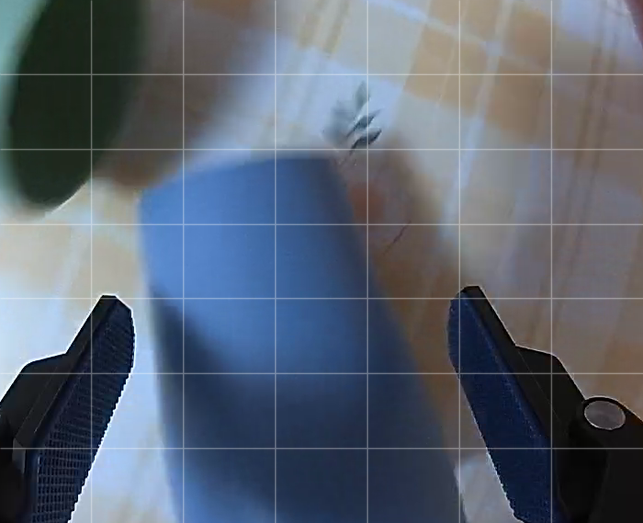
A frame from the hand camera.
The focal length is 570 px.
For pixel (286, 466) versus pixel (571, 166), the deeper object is pixel (571, 166).
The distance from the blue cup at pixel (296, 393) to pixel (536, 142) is 12 centimetres.
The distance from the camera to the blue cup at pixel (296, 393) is 11 centimetres.
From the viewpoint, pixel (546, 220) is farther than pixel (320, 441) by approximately 7 centimetres.
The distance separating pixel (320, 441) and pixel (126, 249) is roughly 9 centimetres.
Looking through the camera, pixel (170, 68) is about 16 centimetres away.
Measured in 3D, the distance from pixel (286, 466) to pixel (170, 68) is 12 centimetres.
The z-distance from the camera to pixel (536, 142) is 18 centimetres.
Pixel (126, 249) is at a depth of 16 centimetres.
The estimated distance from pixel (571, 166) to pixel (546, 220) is 2 centimetres.
